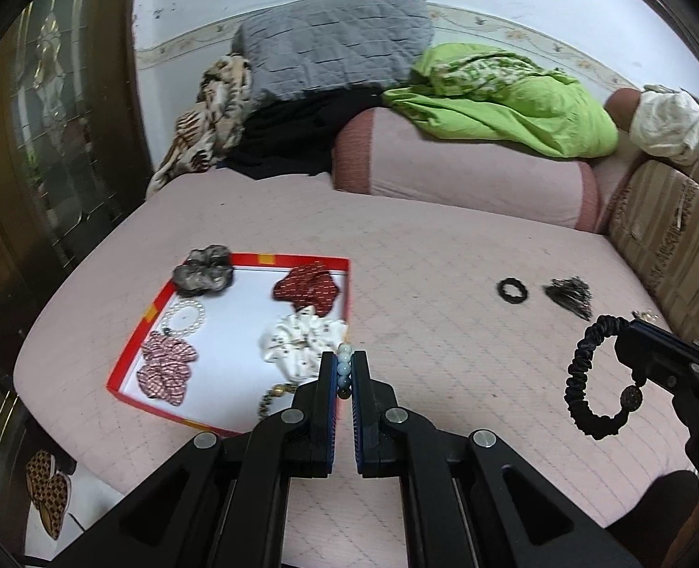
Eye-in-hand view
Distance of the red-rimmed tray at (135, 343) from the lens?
Approx. 27.7 cm
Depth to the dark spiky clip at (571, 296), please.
Approx. 37.5 cm
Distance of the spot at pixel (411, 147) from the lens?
Approx. 62.5 cm
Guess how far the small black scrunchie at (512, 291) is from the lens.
Approx. 41.6 cm
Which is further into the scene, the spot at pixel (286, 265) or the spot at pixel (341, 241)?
The spot at pixel (341, 241)
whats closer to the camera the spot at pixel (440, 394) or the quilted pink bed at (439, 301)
The spot at pixel (440, 394)
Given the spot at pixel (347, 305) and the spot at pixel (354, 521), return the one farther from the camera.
The spot at pixel (347, 305)
